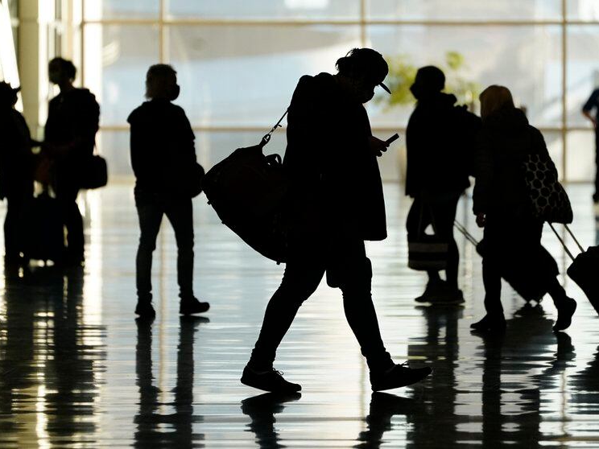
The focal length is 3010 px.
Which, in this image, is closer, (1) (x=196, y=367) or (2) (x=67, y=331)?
(1) (x=196, y=367)

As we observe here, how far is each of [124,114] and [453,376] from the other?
131 feet

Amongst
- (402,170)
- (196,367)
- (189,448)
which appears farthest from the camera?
(402,170)

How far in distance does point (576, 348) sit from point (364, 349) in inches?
102

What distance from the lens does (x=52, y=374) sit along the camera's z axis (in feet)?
40.7

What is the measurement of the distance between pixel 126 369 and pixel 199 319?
132 inches

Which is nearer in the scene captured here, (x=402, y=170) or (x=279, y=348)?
(x=279, y=348)

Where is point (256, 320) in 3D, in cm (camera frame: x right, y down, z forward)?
(-23, 51, 1599)

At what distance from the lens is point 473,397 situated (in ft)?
37.2

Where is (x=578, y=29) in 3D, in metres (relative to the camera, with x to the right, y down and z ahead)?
(4.85, -3.39, 52.31)

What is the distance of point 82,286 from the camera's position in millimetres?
19213

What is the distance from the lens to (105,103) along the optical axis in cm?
5224

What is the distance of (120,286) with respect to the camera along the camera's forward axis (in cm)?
1930

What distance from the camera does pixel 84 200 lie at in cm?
3896

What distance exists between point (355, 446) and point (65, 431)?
1063 mm

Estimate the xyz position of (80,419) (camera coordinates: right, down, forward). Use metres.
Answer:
(-0.76, 0.68, 10.47)

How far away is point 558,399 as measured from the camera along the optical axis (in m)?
11.2

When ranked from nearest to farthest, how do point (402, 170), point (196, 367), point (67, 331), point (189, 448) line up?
1. point (189, 448)
2. point (196, 367)
3. point (67, 331)
4. point (402, 170)

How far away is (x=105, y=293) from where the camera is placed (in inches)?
726

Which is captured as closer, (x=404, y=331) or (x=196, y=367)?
(x=196, y=367)

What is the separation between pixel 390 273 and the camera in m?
21.2

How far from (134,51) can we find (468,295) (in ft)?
113

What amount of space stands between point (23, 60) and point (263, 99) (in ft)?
27.0
